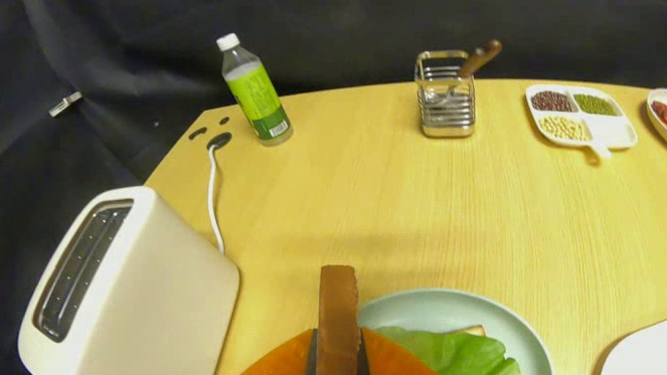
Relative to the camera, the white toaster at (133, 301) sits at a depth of 191 mm.
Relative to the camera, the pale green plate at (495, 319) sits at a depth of 225 mm.
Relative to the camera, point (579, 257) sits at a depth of 248 mm.
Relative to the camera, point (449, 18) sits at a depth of 490 mm.
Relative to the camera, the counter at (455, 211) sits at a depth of 342 mm.
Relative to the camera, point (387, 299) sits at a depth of 252 mm.
